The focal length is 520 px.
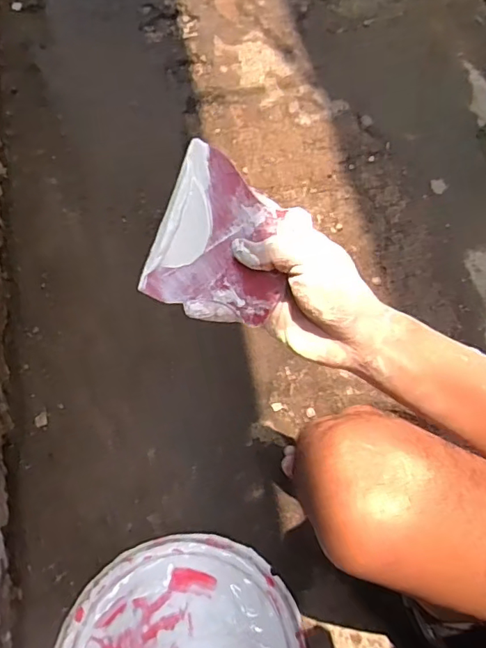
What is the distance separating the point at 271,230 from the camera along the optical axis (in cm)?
41.1

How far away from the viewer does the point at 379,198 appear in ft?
3.44

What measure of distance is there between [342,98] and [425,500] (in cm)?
107.5

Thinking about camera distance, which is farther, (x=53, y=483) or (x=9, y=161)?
(x=9, y=161)

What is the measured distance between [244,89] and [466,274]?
64.3cm

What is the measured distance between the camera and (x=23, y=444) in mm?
785

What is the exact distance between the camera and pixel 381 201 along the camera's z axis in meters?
1.04

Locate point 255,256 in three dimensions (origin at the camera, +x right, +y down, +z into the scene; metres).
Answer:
(0.010, -0.050, 0.394)

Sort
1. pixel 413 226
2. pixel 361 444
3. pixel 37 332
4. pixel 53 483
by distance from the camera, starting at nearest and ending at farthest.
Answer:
pixel 361 444
pixel 53 483
pixel 37 332
pixel 413 226

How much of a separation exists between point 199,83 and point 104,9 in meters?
0.36

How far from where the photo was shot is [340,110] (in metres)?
1.18

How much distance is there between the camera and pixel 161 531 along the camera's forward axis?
72.0cm

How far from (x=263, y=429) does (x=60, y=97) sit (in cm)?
87.9

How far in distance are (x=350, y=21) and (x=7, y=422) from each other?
46.92 inches

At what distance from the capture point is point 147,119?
118.3 centimetres

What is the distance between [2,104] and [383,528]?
3.900 ft

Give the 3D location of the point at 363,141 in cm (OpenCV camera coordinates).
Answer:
(25.2, -37.9, 111.7)

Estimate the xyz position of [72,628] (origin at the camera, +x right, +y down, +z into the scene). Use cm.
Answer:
(-21.6, 38.6, 64.4)

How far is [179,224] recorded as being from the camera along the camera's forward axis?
16.55 inches

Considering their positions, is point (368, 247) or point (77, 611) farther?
point (368, 247)

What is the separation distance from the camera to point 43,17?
133.7cm

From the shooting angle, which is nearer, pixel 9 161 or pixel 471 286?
pixel 471 286

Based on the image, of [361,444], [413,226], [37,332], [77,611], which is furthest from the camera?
[413,226]
